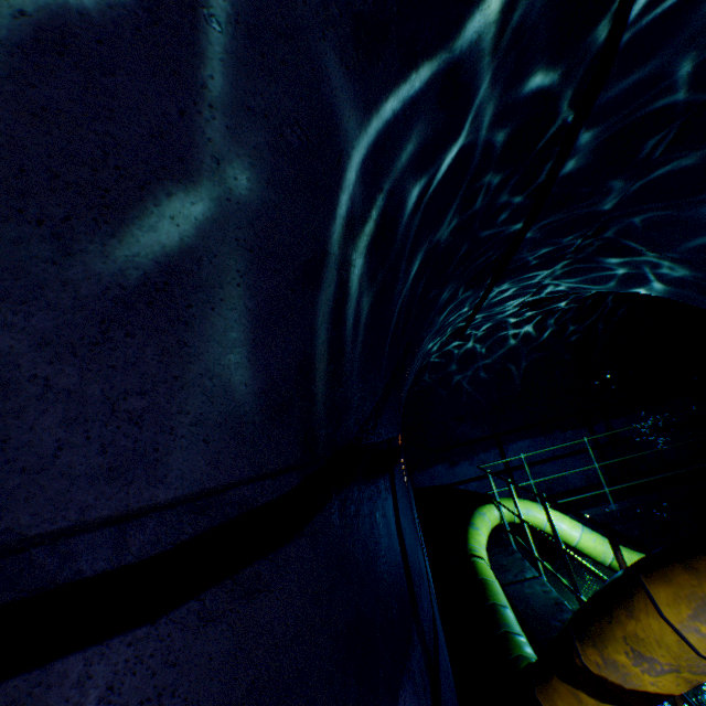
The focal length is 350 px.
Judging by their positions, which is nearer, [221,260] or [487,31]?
[221,260]

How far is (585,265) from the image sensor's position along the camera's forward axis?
15.6 ft

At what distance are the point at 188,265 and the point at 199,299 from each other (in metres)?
0.08

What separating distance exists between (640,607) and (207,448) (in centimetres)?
197

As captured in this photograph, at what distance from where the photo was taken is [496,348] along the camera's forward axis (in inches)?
312

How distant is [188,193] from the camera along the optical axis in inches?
31.7

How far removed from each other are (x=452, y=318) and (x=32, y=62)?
17.7ft

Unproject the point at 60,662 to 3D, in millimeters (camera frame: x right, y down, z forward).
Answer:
(-558, 589, 672)

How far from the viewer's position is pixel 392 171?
4.30 feet

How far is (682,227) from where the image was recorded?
3695 mm

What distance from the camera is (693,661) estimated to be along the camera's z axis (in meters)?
1.43

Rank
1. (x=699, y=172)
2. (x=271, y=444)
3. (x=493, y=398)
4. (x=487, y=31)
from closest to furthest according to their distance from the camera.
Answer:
(x=271, y=444)
(x=487, y=31)
(x=699, y=172)
(x=493, y=398)

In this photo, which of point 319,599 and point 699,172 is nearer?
point 319,599

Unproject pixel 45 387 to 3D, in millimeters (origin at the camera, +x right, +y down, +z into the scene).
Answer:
(-607, 69, 698)

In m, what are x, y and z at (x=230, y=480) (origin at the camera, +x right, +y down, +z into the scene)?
(-0.32, 0.33, 0.91)

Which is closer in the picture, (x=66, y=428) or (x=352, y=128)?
(x=66, y=428)

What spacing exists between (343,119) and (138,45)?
532 millimetres

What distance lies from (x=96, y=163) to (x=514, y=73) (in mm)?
1799

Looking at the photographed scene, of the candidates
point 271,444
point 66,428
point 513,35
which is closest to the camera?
point 66,428

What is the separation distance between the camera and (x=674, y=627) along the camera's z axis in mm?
1451

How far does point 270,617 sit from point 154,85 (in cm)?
126

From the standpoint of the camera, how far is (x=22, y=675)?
2.12 feet

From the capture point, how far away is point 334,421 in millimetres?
1268
